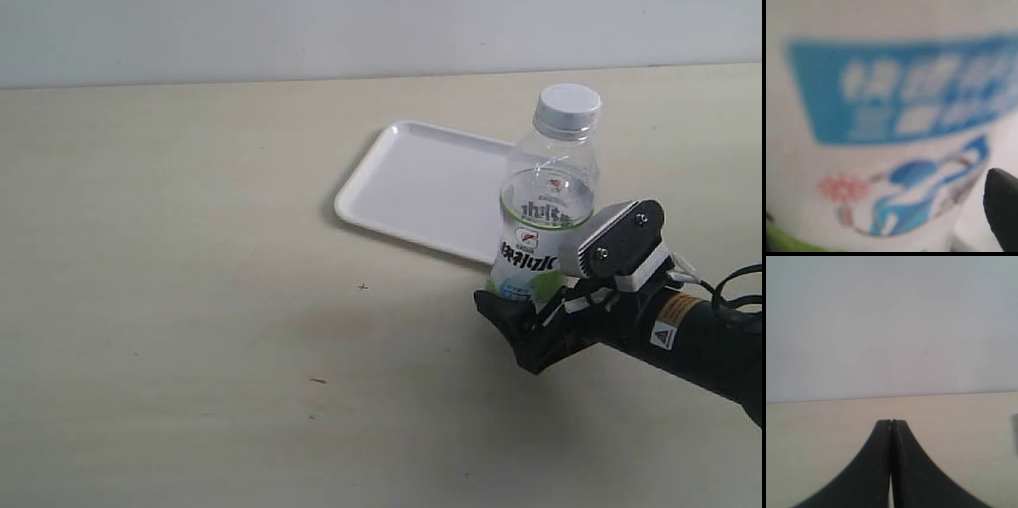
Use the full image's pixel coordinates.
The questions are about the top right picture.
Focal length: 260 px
Estimate depth: the point at 981,225.
1) 1.4 centimetres 2) 13.9 centimetres 3) 6.5 centimetres 4) 3.0 centimetres
2

How far back from the point at 968,201 is the point at 1012,155 along the optical axis?
1) 2.7 centimetres 2) 5.8 centimetres
1

How far is the point at 987,227 from me, looking through this camera?
1) 23.7 centimetres 2) 8.1 centimetres 3) 13.9 centimetres
3

Compute the norm of the vector from the point at 968,201 to the point at 981,225.
1.3 centimetres

How much is the distance from the point at 1012,155 to the point at 987,227?
1) 11.6 centimetres 2) 23.5 centimetres 3) 2.8 centimetres 4) 5.7 centimetres
4

